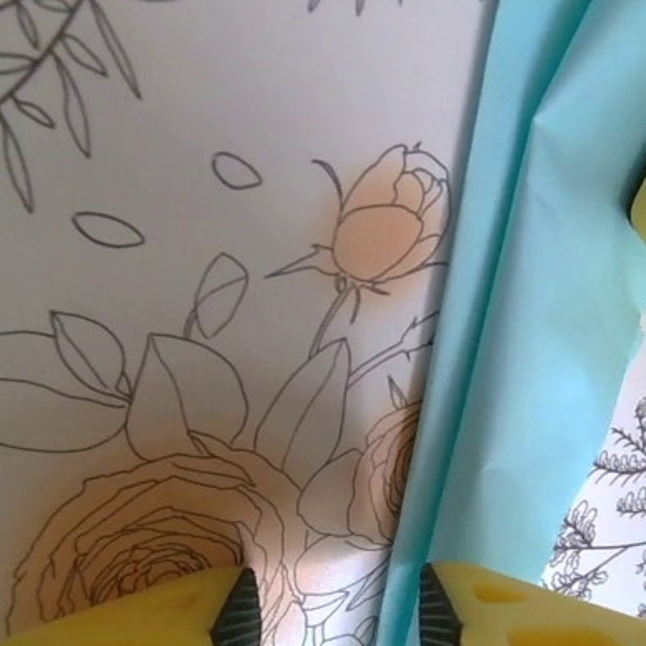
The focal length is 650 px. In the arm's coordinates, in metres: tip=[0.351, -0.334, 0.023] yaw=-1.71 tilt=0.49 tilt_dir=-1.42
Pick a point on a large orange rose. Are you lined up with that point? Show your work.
Large orange rose: at (165, 518)
Spot straight below the gripper: (321, 569)
Gap right in the picture ≈ -0.022 m
Gap up in the picture ≈ 0.016 m
Picture right, in the arm's axes = (cos(yaw), sin(yaw)) = (cos(-1.71), sin(-1.71)) = (-0.139, -0.990)
Picture up, in the arm's axes = (-sin(yaw), cos(yaw)) = (0.990, -0.139)
Move = gap right · picture right + gap up · picture up = -0.022 · (-0.139, -0.990) + 0.016 · (0.990, -0.139) = (0.019, 0.020) m
Target = tip + move = (0.351, -0.334) + (0.019, 0.020) = (0.370, -0.314) m
Length of the move = √(0.019² + 0.020²) = 0.028 m
Lined up (within 0.02 m)? 0.028 ≥ 0.02, so no
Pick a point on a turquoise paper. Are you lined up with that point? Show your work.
Turquoise paper: at (616, 47)
Spot straight below the gripper: (321, 569)
Gap right in the picture ≈ 0.041 m
Gap up in the picture ≈ 0.073 m
Picture right, in the arm's axes = (cos(yaw), sin(yaw)) = (cos(-1.71), sin(-1.71)) = (-0.139, -0.990)
Picture up, in the arm's axes = (-sin(yaw), cos(yaw)) = (0.990, -0.139)
Move = gap right · picture right + gap up · picture up = 0.041 · (-0.139, -0.990) + 0.073 · (0.990, -0.139) = (0.067, -0.051) m
Target = tip + move = (0.351, -0.334) + (0.067, -0.051) = (0.418, -0.385) m
Length of the move = √(0.067² + (-0.051)²) = 0.084 m
Lined up (within 0.02 m)? 0.084 ≥ 0.02, so no
